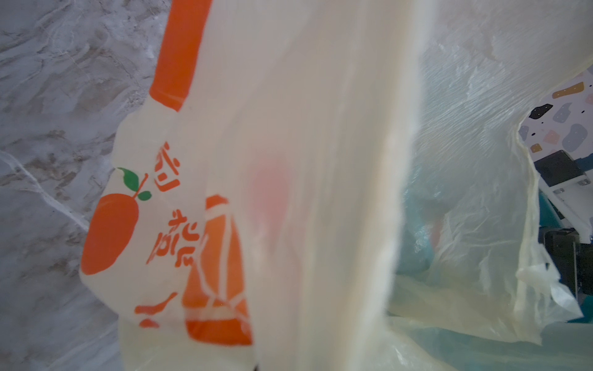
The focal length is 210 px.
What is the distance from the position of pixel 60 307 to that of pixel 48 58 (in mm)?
251

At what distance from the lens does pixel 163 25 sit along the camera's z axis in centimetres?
30.1

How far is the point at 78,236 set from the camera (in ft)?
0.614

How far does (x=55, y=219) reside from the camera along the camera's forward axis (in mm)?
186

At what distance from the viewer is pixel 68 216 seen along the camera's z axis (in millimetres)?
189

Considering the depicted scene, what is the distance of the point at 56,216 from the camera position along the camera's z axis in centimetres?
18.7

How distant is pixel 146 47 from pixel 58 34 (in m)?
0.086

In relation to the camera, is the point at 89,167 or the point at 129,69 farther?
the point at 129,69

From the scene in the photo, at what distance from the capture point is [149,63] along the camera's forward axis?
0.272 m

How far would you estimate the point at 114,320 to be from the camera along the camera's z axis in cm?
17.6

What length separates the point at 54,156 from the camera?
0.202 metres

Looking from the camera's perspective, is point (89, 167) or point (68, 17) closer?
point (89, 167)

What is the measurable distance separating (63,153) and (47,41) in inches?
5.51

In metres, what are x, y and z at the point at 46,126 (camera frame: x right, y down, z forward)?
(-0.248, -0.063, 0.208)

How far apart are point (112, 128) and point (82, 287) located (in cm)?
15.2

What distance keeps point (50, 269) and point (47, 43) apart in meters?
0.240

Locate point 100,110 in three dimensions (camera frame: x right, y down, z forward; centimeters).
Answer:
(-21.5, -8.6, 23.1)

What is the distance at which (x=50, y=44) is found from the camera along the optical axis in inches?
9.37

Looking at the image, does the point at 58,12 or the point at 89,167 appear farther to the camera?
the point at 58,12

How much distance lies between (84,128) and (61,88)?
0.052 m

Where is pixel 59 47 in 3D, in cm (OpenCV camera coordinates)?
(-27.0, -15.9, 24.1)
